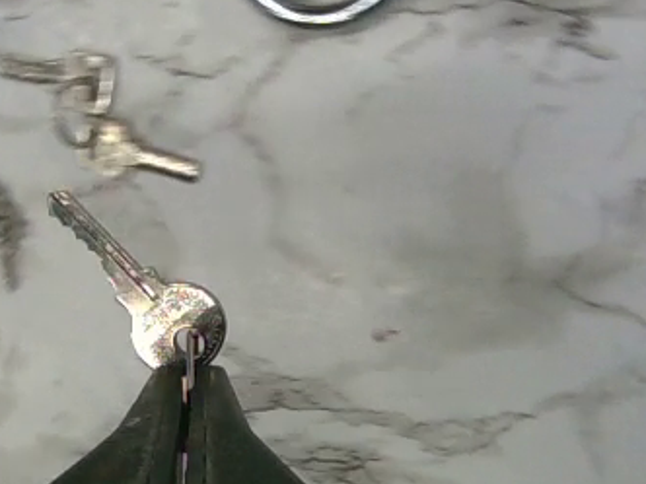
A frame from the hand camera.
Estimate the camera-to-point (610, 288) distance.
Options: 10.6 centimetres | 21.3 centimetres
21.3 centimetres
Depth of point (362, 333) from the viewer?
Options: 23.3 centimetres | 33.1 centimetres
23.3 centimetres
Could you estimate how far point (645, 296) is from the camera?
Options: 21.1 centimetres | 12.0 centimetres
21.1 centimetres
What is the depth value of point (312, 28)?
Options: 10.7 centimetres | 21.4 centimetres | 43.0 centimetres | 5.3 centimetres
21.4 centimetres
